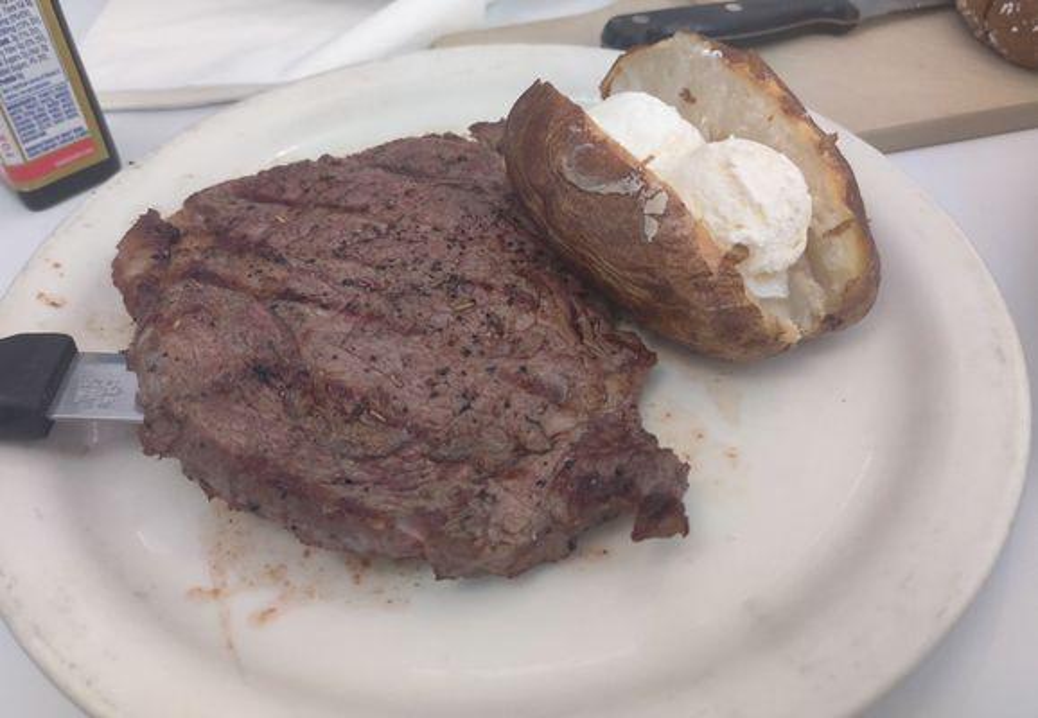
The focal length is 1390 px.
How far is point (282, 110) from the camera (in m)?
0.499
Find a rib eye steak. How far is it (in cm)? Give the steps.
Location: (388, 361)
Endpoints: (119, 248), (685, 485)
Span in the image = √((685 − 119)² + (485 − 248)²) = 614 px
Real span ≈ 16.7 cm
Depth = focal length × real span ÷ span in the image = 1390 × 16.7 ÷ 614 = 37.8 cm
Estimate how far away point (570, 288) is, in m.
0.410
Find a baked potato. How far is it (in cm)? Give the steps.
Location: (667, 228)
Endpoints: (516, 103), (871, 304)
Span in the image = √((871 − 516)² + (304 − 103)²) = 408 px
Real span ≈ 11.8 cm
Depth = focal length × real span ÷ span in the image = 1390 × 11.8 ÷ 408 = 40.2 cm
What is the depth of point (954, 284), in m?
0.422
